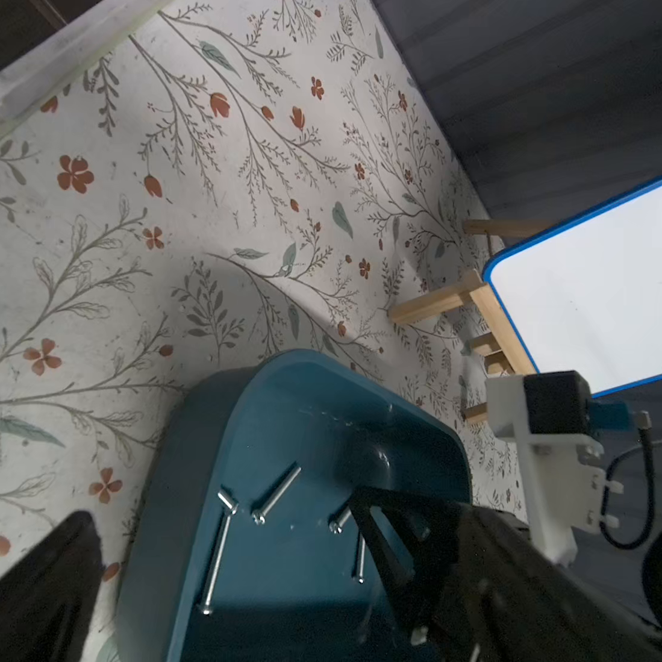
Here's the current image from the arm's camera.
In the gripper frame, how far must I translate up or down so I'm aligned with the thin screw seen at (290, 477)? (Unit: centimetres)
down: 12.1 cm
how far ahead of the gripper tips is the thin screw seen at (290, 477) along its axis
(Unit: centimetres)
11.9 cm
